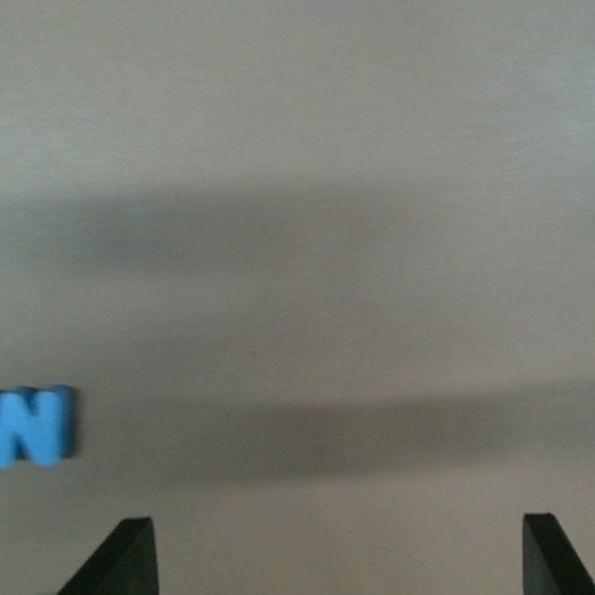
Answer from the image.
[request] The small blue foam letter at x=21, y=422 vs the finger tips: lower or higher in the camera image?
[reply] higher
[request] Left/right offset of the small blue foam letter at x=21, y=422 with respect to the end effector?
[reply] 13.1cm left
